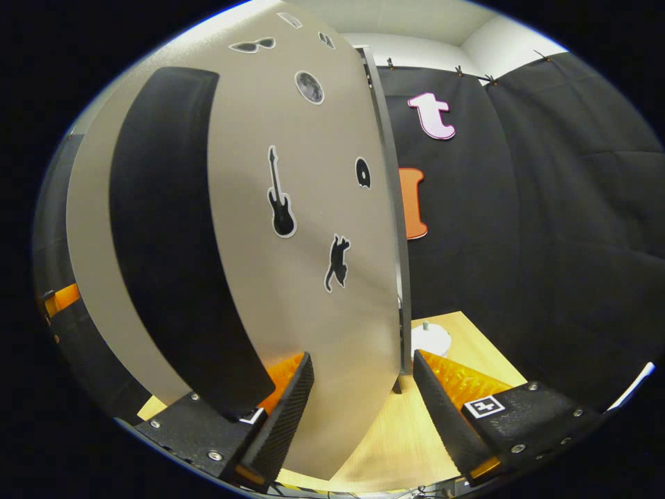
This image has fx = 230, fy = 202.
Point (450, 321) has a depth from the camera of 31.0in.
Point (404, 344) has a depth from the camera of 15.5in.
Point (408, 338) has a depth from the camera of 15.4in.
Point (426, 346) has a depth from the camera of 18.9in.
